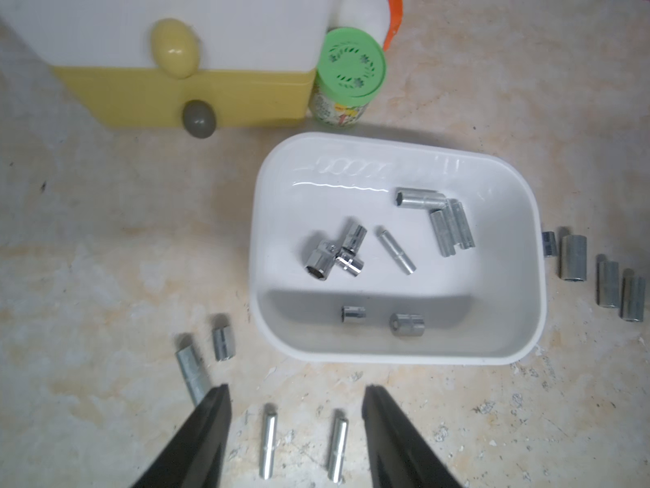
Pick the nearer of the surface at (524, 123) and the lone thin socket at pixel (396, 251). lone thin socket at pixel (396, 251)
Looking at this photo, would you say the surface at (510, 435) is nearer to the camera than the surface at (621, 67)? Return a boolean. true
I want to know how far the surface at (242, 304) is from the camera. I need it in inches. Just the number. 9.8
